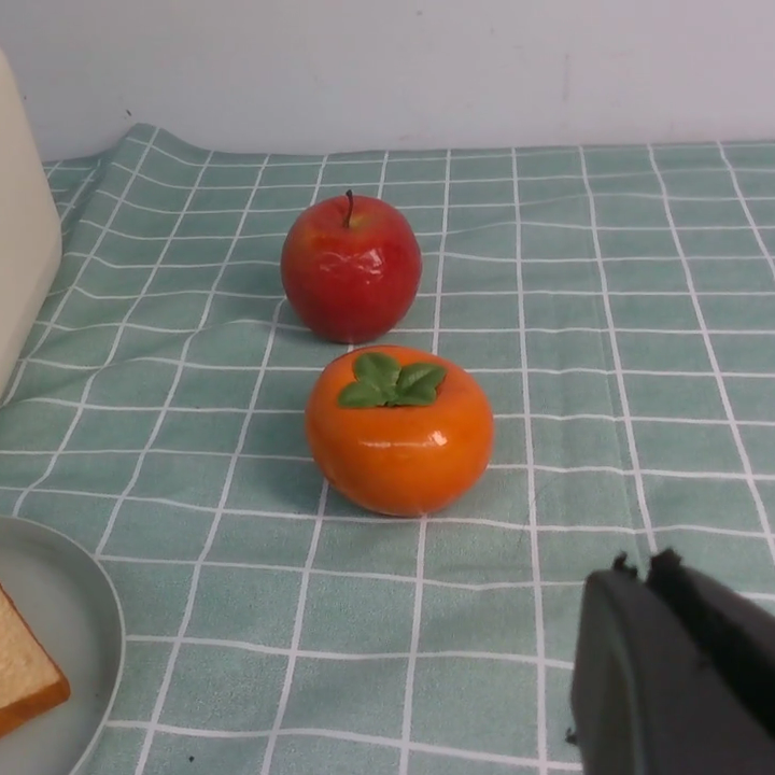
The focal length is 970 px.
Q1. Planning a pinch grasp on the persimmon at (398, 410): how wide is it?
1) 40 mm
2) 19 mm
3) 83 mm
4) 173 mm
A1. 3)

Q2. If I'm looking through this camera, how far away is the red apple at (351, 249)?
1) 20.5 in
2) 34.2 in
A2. 1)

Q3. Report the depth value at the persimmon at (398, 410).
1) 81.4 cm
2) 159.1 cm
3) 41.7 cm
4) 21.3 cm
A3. 3)

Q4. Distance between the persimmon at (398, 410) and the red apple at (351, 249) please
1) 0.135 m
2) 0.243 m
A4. 1)

